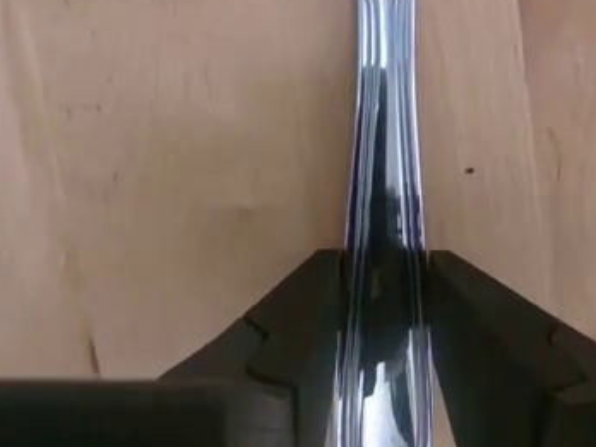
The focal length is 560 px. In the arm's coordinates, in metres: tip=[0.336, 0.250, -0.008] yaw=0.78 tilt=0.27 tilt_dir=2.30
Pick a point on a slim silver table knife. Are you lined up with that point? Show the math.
Slim silver table knife: at (384, 355)
Going straight down, the gripper lands at: (394, 272)
Error right in the picture ≈ -0.001 m
Error up in the picture ≈ -0.017 m
Picture right, in the arm's axes = (cos(yaw), sin(yaw)) = (cos(0.78), sin(0.78)) = (0.711, 0.703)
Picture up, in the arm's axes = (-sin(yaw), cos(yaw)) = (-0.703, 0.711)
Move = error right × picture right + error up × picture up = -0.001 × (0.711, 0.703) + (-0.017) × (-0.703, 0.711) = (0.011, -0.013) m
Target = tip + move = (0.336, 0.250) + (0.011, -0.013) = (0.347, 0.237) m
Length of the move = √(0.011² + (-0.013)²) = 0.017 m
Lined up (within 0.02 m)? 0.017 < 0.02, so yes
